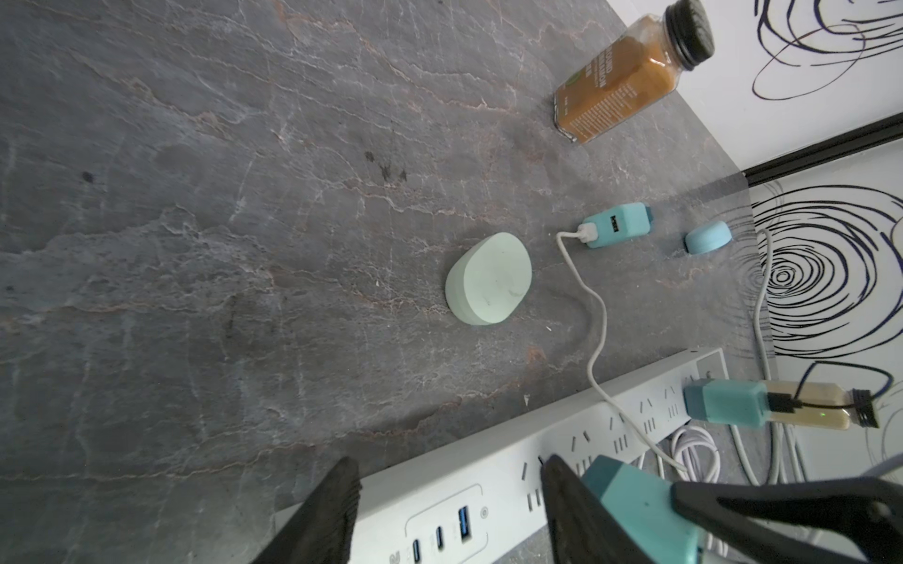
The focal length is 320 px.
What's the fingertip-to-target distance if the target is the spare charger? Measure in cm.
23.3 cm
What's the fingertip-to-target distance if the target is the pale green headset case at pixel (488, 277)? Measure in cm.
10.0 cm
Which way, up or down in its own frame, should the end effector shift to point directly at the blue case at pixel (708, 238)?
down
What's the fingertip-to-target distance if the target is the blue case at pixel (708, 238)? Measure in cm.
44.2 cm
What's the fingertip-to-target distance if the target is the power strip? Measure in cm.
6.8 cm
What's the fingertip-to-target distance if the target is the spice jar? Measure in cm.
27.2 cm
